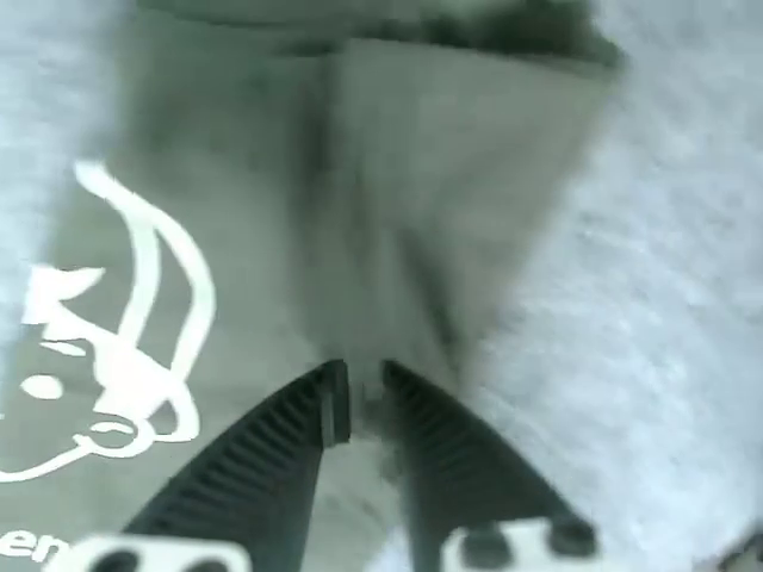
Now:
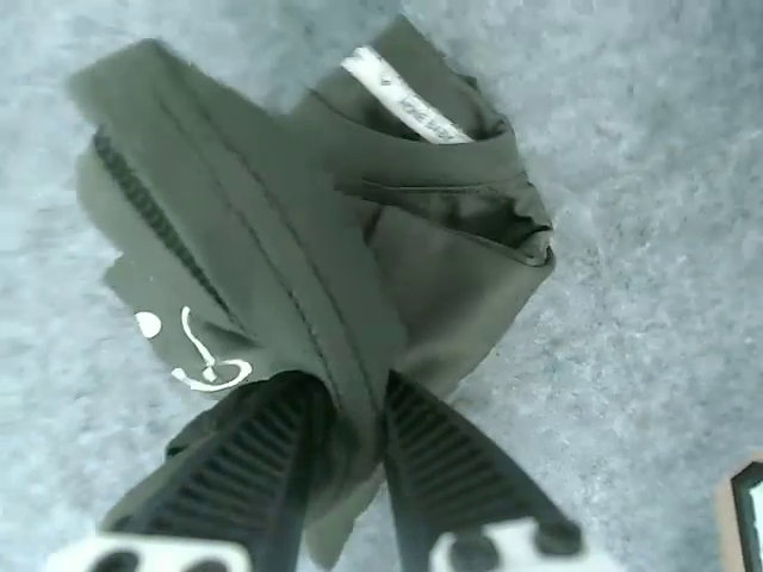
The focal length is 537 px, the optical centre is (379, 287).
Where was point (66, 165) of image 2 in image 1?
out of view
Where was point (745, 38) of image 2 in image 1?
out of view
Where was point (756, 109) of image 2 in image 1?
out of view
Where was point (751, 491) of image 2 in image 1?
out of view
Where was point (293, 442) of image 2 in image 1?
on the gripper
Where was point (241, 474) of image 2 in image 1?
on the gripper
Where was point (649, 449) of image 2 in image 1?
[735, 314]
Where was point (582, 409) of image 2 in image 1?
[642, 293]
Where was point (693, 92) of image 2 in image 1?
out of view
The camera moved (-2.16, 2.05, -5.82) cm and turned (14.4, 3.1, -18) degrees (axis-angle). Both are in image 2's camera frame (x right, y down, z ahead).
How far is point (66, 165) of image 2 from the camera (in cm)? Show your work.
Match in image 1: out of view, so can't triangulate
Depth ~ 23.3 cm
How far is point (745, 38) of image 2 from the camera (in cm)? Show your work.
Match in image 1: out of view, so can't triangulate
Depth ~ 21.8 cm
